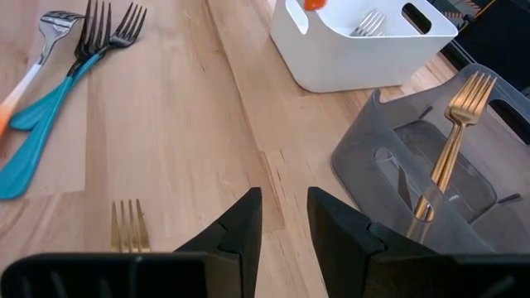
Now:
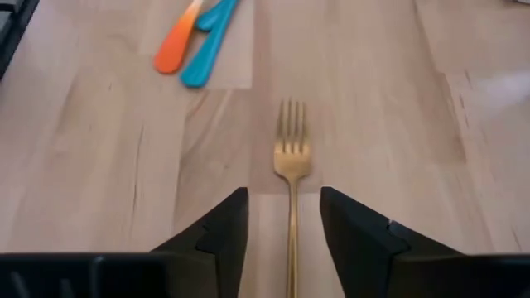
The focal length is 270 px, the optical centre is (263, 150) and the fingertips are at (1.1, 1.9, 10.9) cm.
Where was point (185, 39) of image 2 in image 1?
out of view
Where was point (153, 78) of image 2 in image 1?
out of view
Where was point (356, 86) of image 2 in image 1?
[192, 174]
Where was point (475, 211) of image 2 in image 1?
[295, 270]
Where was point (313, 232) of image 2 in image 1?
out of view
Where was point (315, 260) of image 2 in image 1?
out of view
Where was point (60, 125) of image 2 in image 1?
out of view
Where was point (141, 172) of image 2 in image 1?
out of view
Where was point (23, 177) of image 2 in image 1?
out of view
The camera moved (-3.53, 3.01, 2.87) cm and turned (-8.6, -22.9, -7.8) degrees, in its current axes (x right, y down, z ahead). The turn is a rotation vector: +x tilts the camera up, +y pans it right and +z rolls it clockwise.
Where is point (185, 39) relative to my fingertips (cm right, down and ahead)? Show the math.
Same point in image 1: out of view, so can't triangulate
Depth ≈ 20.8 cm
Right of the camera = (x - centre x) × depth / focal length = (185 - 263) × 20.8 / 270 = -6.0 cm
Down from the camera = (y - centre y) × depth / focal length = (39 - 150) × 20.8 / 270 = -8.6 cm
From the fingertips = (right, down, depth) - fingertips = (-6.0, -8.6, 20.8) - (1.1, 1.9, 10.9) = (-7.1, -10.5, 9.9) cm
Between the fingers? no
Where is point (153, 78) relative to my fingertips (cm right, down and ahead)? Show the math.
Same point in image 1: out of view, so can't triangulate
Depth ≈ 20.2 cm
Right of the camera = (x - centre x) × depth / focal length = (153 - 263) × 20.2 / 270 = -8.2 cm
Down from the camera = (y - centre y) × depth / focal length = (78 - 150) × 20.2 / 270 = -5.4 cm
From the fingertips = (right, down, depth) - fingertips = (-8.2, -5.4, 20.2) - (1.1, 1.9, 10.9) = (-9.3, -7.3, 9.3) cm
Between the fingers? no
